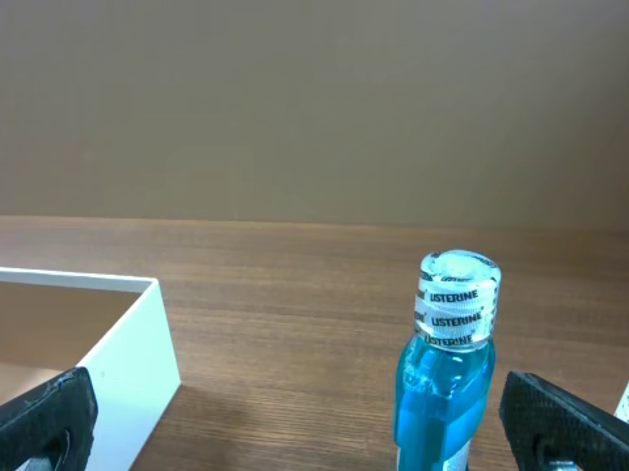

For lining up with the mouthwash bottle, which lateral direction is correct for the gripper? right
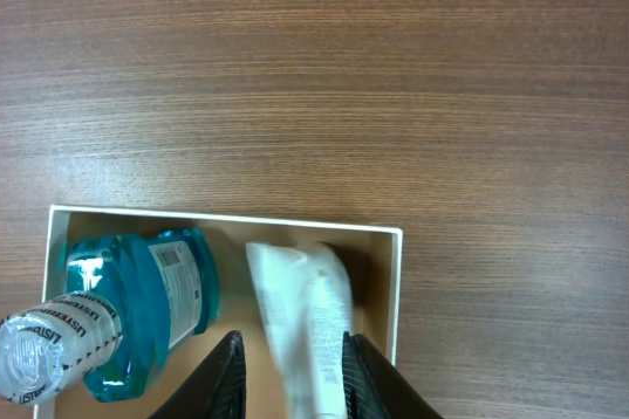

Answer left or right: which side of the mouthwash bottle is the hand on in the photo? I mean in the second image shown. right
